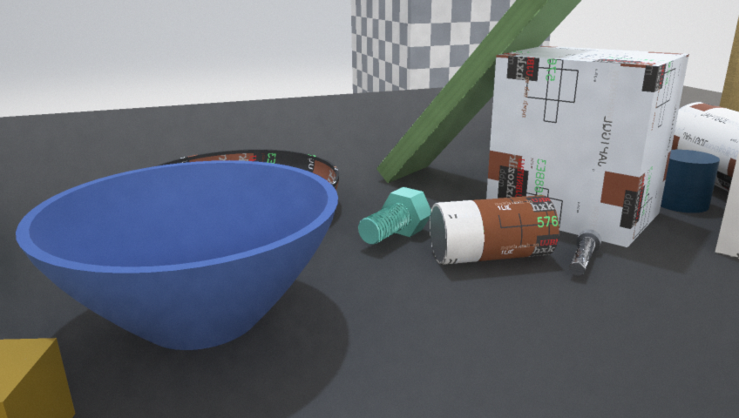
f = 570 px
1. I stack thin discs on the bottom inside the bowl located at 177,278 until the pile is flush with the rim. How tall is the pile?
53 mm
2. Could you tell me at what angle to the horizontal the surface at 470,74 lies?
90 degrees
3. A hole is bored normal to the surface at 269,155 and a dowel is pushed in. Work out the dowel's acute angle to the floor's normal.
80 degrees
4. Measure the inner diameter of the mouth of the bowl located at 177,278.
117 mm
